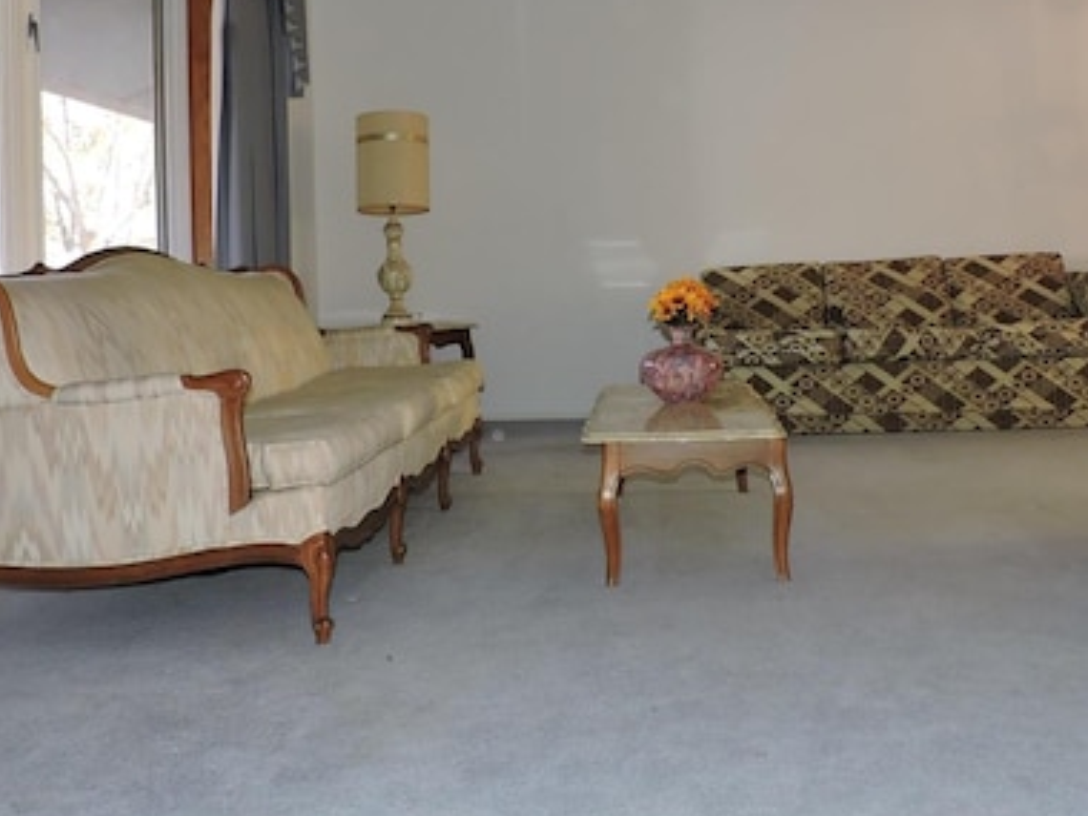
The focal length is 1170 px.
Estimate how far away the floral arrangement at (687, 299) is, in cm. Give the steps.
Edges: (648, 304), (718, 304)
Actual size ≈ 20.6 cm
Size in the image = 718 − 648 = 70 px
Depth = focal length × actual size / size in the image = 1170 × 20.6 / 70 = 344.3 cm
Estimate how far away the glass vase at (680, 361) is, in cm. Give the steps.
Edges: (705, 344), (656, 397)
Actual size ≈ 21.6 cm
Size in the image = √((705 − 656)² + (397 − 344)²) = 72 px
Depth = focal length × actual size / size in the image = 1170 × 21.6 / 72 = 351.0 cm
